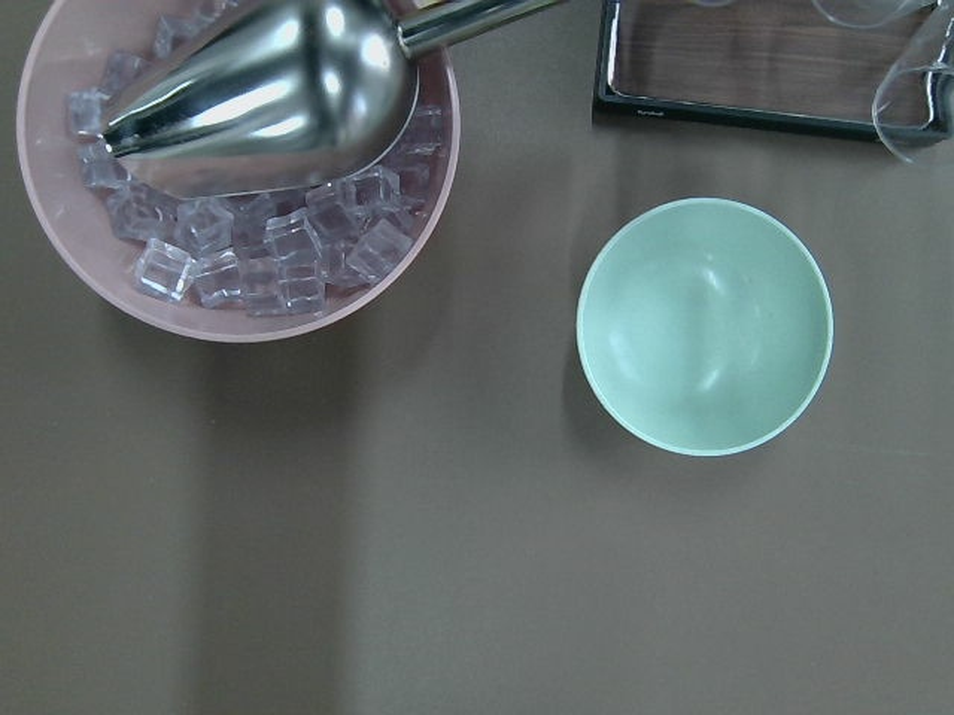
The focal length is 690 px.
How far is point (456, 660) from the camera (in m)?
0.408
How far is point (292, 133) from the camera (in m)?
0.307
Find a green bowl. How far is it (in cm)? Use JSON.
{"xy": [707, 326], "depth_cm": 40.9}
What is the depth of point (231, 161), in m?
0.317
